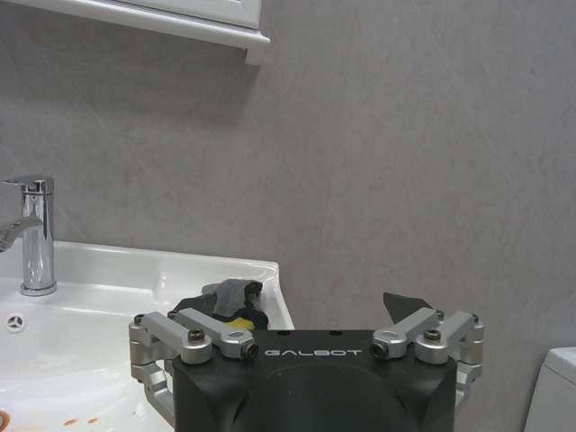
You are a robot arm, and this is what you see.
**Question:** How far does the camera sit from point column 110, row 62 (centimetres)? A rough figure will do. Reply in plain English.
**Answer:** Point column 110, row 62 is at a depth of 59 centimetres.

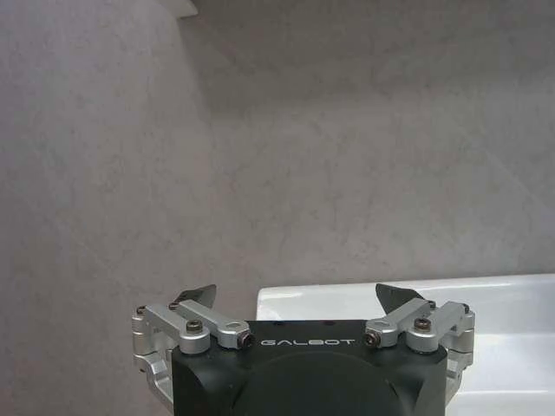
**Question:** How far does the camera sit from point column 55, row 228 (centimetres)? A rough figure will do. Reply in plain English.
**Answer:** Point column 55, row 228 is at a depth of 50 centimetres.

